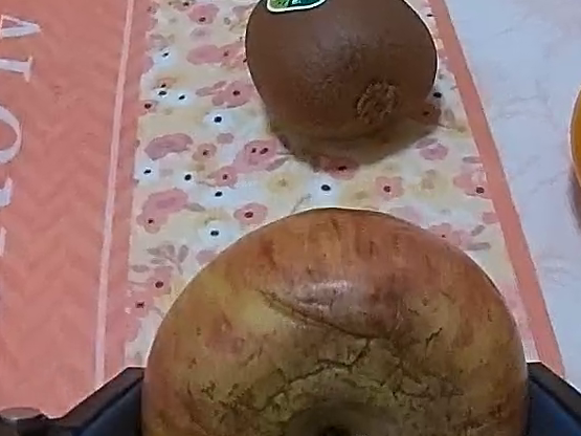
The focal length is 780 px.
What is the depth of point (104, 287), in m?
0.211
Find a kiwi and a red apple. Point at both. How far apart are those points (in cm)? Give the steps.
Kiwi: at (339, 58), depth ≈ 21.1 cm
Red apple: at (334, 402), depth ≈ 11.8 cm
Gap across the image ≈ 7.1 cm
Depth gap = 21.1 - 11.8 = 9.3 cm
Total distance = √(gap across the image² + depth gap²) = √(7.1² + 9.3²) = 11.7 cm
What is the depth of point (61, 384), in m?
0.193
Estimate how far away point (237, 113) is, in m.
0.248
